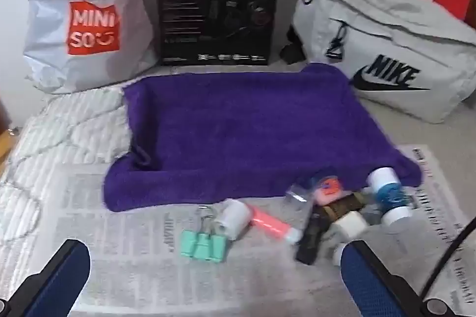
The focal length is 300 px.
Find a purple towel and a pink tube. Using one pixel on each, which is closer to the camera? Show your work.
Purple towel: pixel (224, 135), depth ≈ 40.6 cm
Pink tube: pixel (273, 226), depth ≈ 29.9 cm
Comparison: 29.9 < 40.6
Answer: pink tube
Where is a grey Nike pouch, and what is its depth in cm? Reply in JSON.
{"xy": [407, 55], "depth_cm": 41.1}
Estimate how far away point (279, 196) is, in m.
0.340
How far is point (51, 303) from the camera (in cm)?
7.2
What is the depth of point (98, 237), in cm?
29.4
